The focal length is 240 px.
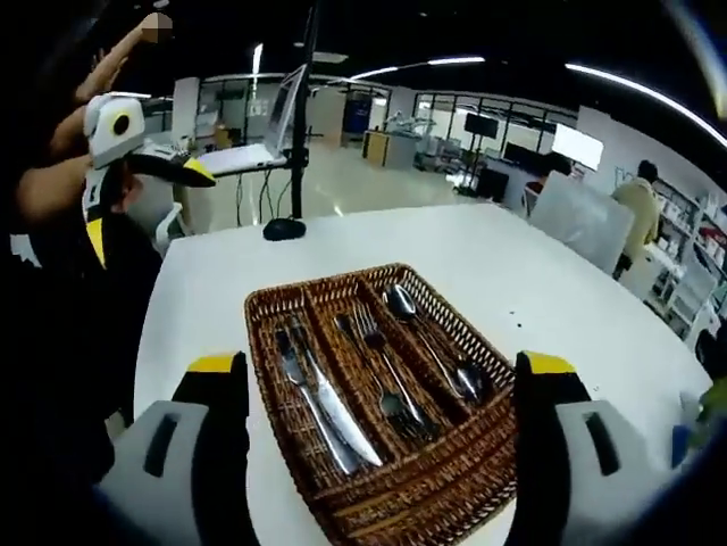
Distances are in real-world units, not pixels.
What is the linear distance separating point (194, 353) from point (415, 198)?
365.4 centimetres

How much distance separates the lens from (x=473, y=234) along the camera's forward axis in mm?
666

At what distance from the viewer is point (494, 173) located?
391.7cm

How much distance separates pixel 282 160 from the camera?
1.755ft

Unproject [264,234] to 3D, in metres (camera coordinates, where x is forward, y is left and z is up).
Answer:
(0.505, 0.255, 0.042)

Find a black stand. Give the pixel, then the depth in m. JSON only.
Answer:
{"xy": [298, 159], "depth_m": 0.694}

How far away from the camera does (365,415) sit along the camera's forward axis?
0.614 ft

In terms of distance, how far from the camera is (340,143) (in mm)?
6141

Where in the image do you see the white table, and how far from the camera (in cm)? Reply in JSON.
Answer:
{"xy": [510, 284], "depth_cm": 46.3}

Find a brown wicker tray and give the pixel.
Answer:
[449,482]

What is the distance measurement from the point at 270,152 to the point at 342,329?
53.4cm

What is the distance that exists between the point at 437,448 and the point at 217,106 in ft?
23.955

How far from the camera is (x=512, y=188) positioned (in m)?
3.706

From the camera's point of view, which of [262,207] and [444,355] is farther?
[262,207]

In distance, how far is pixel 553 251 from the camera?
650mm

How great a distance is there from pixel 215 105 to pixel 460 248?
707.8 cm

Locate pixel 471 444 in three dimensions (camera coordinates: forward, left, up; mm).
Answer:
(181, -101, -203)

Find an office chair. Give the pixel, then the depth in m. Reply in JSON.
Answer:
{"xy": [579, 223], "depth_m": 0.694}

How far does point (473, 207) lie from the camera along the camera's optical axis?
899mm

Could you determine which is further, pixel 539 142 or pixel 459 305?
pixel 539 142

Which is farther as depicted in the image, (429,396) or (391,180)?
(391,180)
